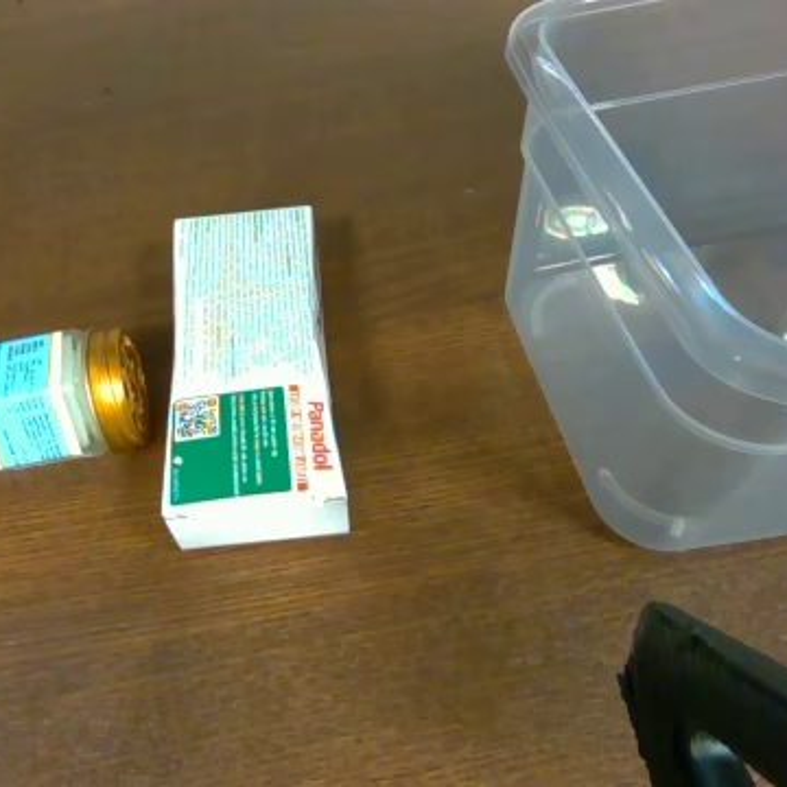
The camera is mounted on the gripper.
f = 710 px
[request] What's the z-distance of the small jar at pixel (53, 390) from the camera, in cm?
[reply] Maybe 21.2 centimetres.
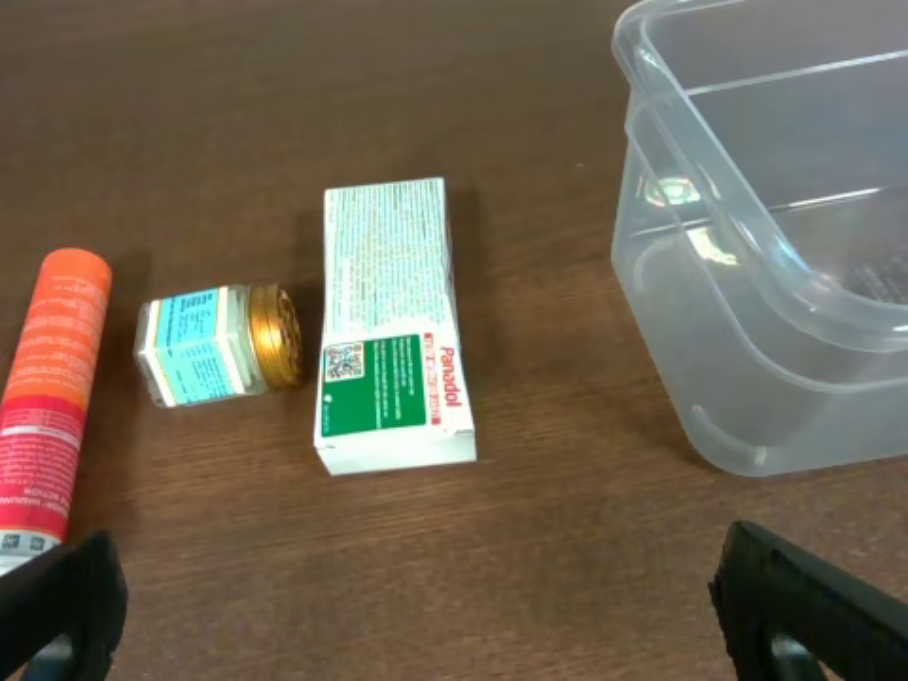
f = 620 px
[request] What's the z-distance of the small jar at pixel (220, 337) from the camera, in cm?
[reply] Maybe 21.2 centimetres.
